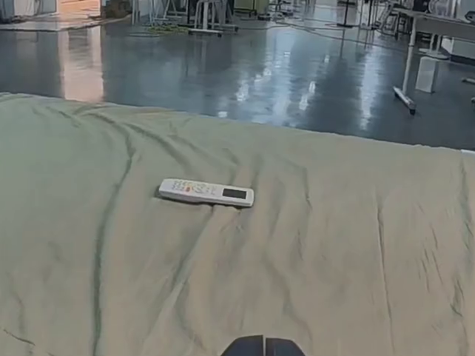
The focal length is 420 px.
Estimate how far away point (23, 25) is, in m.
5.900
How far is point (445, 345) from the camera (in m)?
0.427
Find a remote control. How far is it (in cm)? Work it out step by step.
Pixel: (179, 191)
Endpoints: (159, 187), (253, 199)
Size in the image = √((253 − 159)² + (199 − 187)²) = 95 px
Actual size ≈ 15.8 cm
Distance = focal length × actual size / size in the image = 420 × 15.8 / 95 = 69.9 cm
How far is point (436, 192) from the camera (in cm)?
77.2
